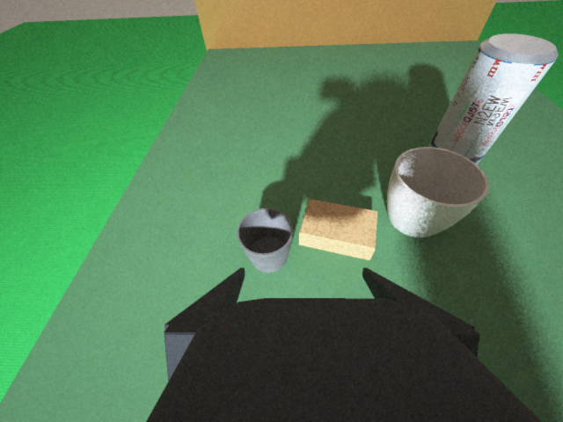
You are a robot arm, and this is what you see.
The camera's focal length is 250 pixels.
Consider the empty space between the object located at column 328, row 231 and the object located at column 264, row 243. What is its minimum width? Approximately 1.0 cm
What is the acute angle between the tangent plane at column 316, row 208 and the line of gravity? Approximately 90°
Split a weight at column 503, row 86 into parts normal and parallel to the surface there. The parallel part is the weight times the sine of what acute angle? Approximately 90°
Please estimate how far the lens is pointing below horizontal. Approximately 52°
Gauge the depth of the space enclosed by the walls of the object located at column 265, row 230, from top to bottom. Approximately 3.7 cm
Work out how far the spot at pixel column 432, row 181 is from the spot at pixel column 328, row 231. Approximately 12.4 cm
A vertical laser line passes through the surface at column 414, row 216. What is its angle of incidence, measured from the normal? Approximately 83°
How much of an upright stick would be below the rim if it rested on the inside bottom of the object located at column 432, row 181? Approximately 5.8 cm
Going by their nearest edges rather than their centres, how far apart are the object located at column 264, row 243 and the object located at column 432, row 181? Approximately 9.6 cm
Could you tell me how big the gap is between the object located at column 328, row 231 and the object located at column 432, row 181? Approximately 1.2 cm
